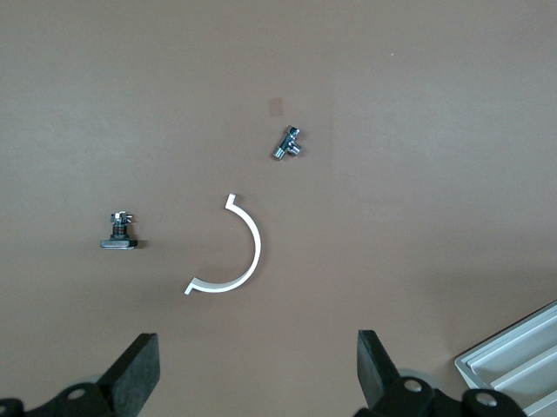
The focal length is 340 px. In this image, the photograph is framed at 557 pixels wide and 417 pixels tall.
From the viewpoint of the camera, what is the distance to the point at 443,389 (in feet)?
2.052

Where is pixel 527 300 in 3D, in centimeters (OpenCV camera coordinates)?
(44.8, 16.0, 60.7)

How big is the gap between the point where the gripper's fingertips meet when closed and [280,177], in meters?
0.440

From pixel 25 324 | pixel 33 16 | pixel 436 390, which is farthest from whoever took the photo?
pixel 25 324

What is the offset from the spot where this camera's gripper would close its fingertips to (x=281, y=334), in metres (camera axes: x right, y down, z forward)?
(0.011, 0.163, 0.453)

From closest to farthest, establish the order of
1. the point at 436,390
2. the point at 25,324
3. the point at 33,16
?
1. the point at 436,390
2. the point at 33,16
3. the point at 25,324

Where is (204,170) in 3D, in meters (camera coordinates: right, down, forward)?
(-0.133, -0.072, 0.587)

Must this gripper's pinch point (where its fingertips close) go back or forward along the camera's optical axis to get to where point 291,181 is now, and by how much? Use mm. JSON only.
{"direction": "forward", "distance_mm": 424}

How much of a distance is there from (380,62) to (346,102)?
0.285 feet

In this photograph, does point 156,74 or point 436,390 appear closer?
point 436,390

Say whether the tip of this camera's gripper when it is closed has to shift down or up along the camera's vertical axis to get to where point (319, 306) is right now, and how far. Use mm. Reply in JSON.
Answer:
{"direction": "down", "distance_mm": 108}

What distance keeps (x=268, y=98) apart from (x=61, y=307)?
53.2 centimetres

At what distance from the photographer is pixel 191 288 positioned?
0.597m

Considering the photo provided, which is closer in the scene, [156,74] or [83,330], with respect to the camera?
[156,74]

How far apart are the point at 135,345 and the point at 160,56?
0.555 metres

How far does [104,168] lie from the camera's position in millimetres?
587

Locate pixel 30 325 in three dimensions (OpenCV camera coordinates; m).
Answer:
(-0.464, 0.209, 0.618)

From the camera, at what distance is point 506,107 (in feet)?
1.878

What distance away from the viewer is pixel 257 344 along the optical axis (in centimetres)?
62.0

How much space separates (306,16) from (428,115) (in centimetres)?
26.4

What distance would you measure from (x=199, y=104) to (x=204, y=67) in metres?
0.063

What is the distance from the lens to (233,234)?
1.962ft

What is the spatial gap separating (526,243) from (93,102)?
799mm

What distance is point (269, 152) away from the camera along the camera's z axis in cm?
58.3

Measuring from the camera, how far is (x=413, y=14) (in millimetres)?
557

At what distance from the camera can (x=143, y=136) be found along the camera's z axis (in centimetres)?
58.1

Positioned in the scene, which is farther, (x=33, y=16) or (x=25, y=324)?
(x=25, y=324)
